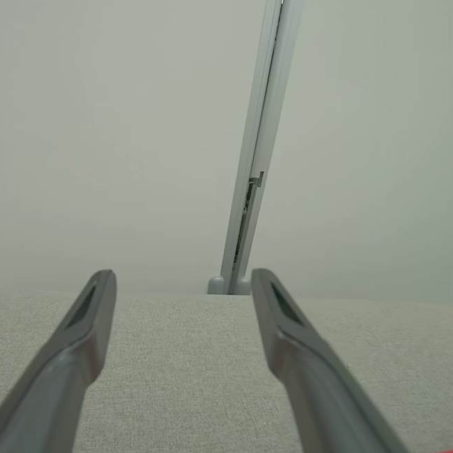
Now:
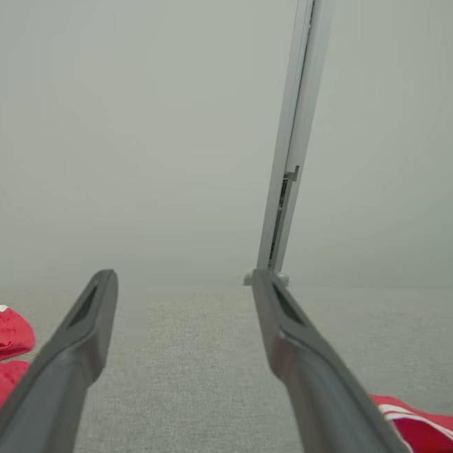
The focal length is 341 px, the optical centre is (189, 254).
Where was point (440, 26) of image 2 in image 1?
[403, 39]
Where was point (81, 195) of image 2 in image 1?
[38, 194]
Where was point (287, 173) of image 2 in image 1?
[252, 178]
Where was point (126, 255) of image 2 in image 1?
[86, 258]
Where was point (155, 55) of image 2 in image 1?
[118, 52]
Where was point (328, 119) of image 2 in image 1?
[293, 126]
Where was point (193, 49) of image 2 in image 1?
[158, 48]
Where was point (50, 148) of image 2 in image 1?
[4, 144]
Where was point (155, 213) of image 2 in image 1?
[116, 215]
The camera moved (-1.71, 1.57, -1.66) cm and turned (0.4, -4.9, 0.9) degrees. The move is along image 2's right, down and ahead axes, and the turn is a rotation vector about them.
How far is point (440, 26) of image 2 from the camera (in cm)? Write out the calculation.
Same point in image 1: (403, 39)
Lens distortion: too large to triangulate
Depth ≈ 65.2 cm
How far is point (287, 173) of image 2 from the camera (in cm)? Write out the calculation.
Same point in image 1: (252, 178)
Lens distortion: small
With the camera's turn undone = (252, 178) rotated by (-0.4, 4.9, -0.9) degrees = (281, 178)
Parallax in x = 281 - 287 = -6 px, too small to triangulate
Depth ≈ 75.9 cm
